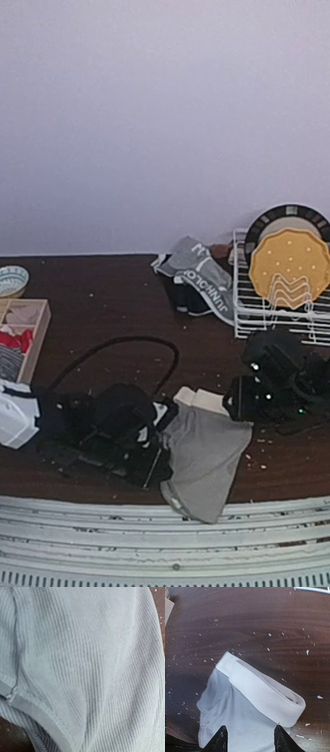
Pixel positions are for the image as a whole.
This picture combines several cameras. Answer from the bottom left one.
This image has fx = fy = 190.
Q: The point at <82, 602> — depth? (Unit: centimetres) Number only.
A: 11.9
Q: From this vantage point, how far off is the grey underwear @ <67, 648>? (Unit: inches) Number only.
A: 4.3
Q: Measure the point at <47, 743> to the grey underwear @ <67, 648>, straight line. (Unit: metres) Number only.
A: 0.056
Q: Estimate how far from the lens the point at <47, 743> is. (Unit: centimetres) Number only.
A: 9.4
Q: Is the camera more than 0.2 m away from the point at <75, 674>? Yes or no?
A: no
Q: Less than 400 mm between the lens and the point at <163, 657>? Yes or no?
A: yes
